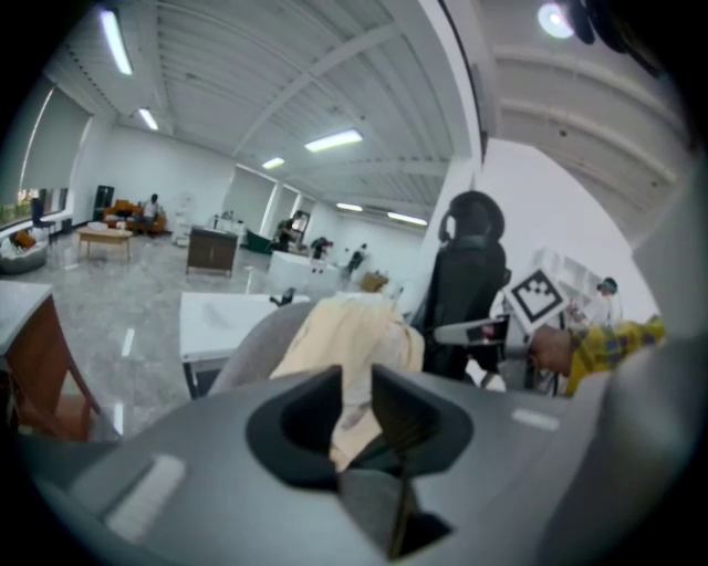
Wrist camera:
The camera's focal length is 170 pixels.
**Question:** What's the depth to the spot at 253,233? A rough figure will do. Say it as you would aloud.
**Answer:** four hundred fifty-eight centimetres

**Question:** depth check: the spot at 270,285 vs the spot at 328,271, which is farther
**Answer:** the spot at 328,271

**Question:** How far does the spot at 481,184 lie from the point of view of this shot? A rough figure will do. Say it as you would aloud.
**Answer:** two hundred four centimetres

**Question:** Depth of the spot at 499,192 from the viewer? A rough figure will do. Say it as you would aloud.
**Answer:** one hundred eighty-eight centimetres

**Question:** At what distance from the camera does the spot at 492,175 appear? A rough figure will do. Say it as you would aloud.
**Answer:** one hundred ninety-three centimetres

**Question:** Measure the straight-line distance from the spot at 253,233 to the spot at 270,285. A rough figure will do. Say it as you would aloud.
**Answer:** two hundred seventy-three centimetres

